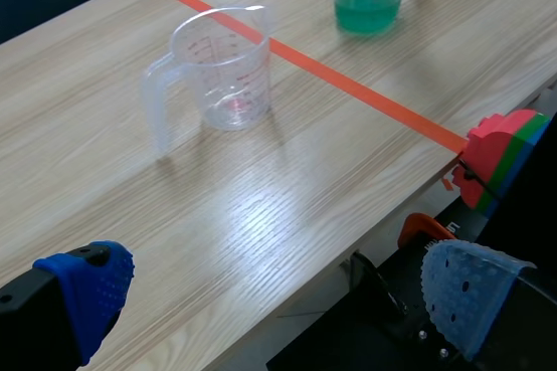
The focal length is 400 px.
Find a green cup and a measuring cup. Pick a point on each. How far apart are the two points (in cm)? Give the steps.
Green cup: pixel (367, 14), depth ≈ 44.4 cm
Measuring cup: pixel (219, 49), depth ≈ 39.7 cm
Gap across the image ≈ 17.6 cm
Depth gap = 44.4 - 39.7 = 4.7 cm
Total distance = √(gap across the image² + depth gap²) = √(17.6² + 4.7²) = 18.2 cm
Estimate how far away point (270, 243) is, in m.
0.33
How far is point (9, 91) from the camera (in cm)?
50.8
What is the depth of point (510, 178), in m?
0.30
